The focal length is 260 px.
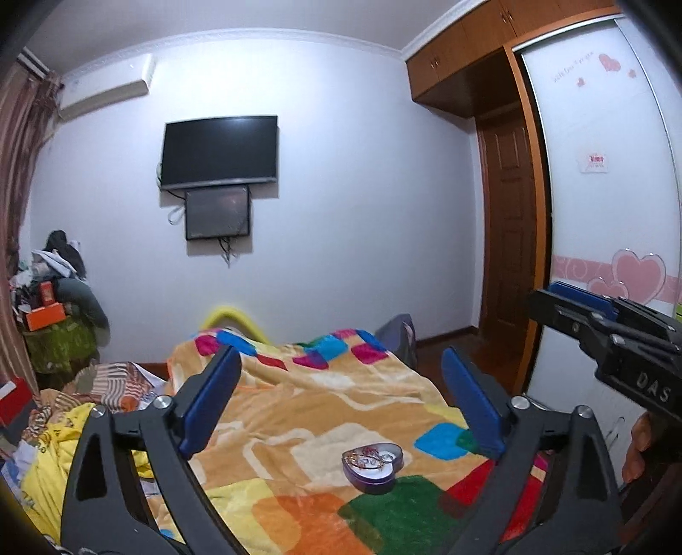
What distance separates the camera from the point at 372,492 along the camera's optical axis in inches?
11.44

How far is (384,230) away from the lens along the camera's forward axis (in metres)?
1.810

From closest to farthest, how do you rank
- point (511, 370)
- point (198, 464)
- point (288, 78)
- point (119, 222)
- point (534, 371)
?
point (198, 464), point (534, 371), point (119, 222), point (288, 78), point (511, 370)

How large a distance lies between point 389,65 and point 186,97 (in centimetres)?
159.3

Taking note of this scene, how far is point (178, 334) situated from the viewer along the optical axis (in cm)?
142.0

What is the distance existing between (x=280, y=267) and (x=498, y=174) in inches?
74.31

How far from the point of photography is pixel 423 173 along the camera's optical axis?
6.104 feet

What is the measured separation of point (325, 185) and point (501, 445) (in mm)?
1692

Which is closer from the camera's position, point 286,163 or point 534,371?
point 534,371

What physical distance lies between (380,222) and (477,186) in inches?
42.47

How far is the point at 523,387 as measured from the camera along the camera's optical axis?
1077 millimetres

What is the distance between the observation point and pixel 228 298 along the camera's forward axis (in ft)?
4.964

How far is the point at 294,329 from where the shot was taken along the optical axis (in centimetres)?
168.7

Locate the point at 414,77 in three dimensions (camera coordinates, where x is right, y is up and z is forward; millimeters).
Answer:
(598, 1597, 1625)

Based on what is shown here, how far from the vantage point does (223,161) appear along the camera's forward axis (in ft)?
4.328

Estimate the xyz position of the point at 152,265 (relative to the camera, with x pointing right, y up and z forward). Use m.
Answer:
(-1.162, 0.057, 1.314)

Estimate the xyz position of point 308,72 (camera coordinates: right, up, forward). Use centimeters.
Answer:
(-23.1, 144.2, 145.1)

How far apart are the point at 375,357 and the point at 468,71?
1.785 meters

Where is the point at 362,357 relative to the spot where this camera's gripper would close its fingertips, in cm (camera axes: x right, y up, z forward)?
(7.9, -26.4, 78.3)

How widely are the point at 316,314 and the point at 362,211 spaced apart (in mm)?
753

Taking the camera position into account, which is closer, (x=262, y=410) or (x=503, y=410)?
(x=503, y=410)

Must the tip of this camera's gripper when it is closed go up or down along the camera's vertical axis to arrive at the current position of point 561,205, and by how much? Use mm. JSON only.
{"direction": "up", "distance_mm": 358}

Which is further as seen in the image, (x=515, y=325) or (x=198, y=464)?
(x=515, y=325)

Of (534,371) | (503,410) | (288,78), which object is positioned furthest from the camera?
(288,78)

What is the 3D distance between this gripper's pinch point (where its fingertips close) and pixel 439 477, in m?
0.361

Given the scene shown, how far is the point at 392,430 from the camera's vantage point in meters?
0.451

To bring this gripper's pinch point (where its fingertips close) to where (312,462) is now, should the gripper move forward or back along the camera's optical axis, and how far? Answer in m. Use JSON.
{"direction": "forward", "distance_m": 0.241}
